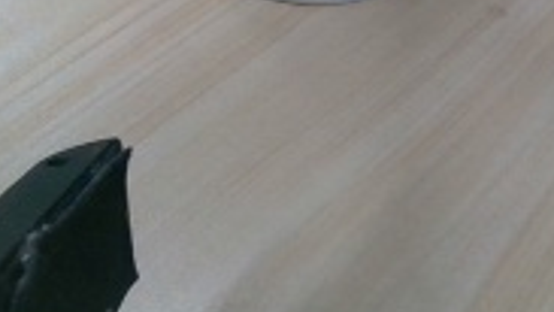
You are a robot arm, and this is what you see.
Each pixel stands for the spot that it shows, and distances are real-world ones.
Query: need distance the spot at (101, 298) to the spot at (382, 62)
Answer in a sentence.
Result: distance from the spot at (101, 298) to the spot at (382, 62) is roughly 4.7in
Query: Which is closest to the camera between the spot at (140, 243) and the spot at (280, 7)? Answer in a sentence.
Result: Of the two, the spot at (140, 243) and the spot at (280, 7), the one nearest the camera is the spot at (140, 243).
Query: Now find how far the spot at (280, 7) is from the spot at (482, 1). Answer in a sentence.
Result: The distance separating the spot at (482, 1) and the spot at (280, 7) is roughly 2.6in.
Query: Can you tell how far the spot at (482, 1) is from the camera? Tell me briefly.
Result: The camera is separated from the spot at (482, 1) by 8.1in.
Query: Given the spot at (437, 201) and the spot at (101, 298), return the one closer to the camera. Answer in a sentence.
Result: In this photo, of the spot at (437, 201) and the spot at (101, 298), the one closer to the camera is the spot at (101, 298).
